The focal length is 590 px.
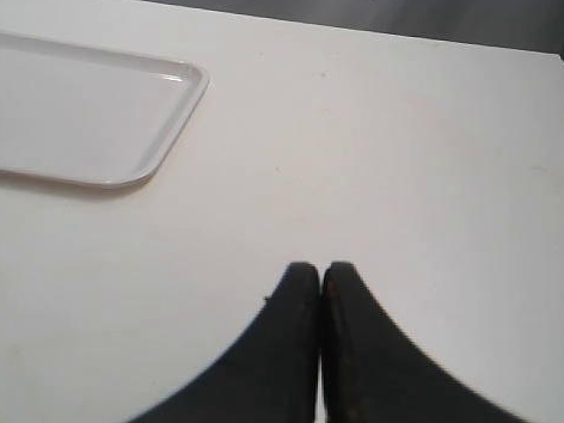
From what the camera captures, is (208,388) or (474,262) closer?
(208,388)

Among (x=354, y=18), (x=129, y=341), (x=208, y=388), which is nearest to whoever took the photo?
(x=208, y=388)

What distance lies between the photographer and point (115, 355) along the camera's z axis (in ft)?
1.082

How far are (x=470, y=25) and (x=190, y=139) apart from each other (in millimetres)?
1027

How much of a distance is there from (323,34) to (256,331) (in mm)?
660

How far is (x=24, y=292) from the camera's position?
0.357m

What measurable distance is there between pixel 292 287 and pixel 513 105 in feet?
1.874

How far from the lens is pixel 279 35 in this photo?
68.6 centimetres

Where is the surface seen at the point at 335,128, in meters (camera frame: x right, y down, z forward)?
(0.049, -0.076, 0.534)

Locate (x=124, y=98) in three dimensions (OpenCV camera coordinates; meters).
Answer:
(-0.141, -0.102, 0.534)

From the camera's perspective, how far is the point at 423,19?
1304mm

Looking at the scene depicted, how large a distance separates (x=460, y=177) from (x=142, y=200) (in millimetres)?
260

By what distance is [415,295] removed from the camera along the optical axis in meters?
0.384

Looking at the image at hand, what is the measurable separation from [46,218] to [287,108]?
9.53 inches

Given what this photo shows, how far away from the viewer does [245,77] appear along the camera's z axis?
594 millimetres

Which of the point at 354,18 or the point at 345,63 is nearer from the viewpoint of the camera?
the point at 345,63

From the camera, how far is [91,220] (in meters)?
0.409

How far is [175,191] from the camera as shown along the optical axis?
1.449 ft

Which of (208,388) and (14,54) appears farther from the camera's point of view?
(14,54)

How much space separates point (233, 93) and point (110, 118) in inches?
4.74

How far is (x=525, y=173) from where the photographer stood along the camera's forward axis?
1.668ft

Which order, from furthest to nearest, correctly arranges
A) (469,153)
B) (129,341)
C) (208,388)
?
1. (469,153)
2. (129,341)
3. (208,388)

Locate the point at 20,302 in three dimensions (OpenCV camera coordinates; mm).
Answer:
(-148, 51, 351)
